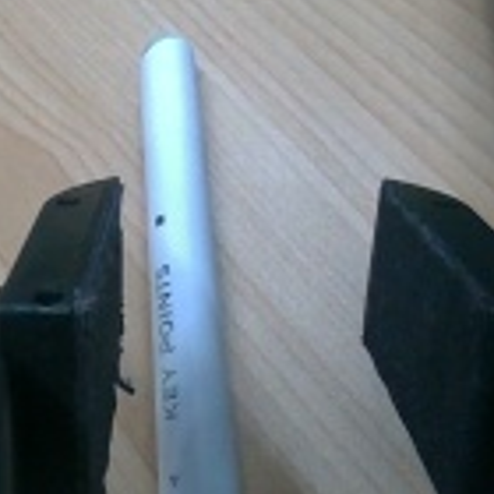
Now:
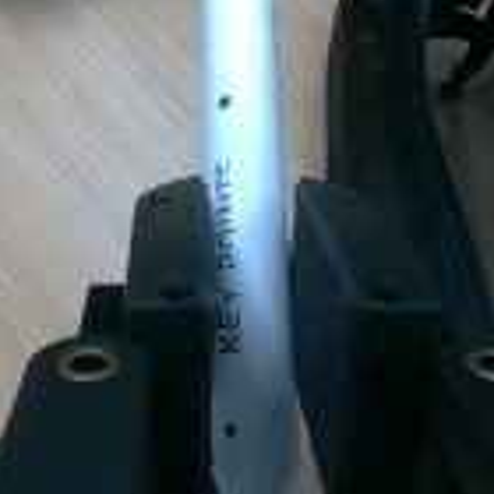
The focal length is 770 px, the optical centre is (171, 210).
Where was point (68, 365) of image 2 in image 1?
on the gripper
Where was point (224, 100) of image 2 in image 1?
moved
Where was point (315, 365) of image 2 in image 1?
on the gripper
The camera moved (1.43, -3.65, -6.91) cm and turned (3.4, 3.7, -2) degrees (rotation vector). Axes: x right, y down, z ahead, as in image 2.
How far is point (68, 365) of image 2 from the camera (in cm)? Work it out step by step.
Match in image 1: it moves with the camera, so can't triangulate
Depth: about 7.3 cm
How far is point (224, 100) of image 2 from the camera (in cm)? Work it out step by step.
Match in image 1: it moved, so can't triangulate
Depth: about 12.4 cm
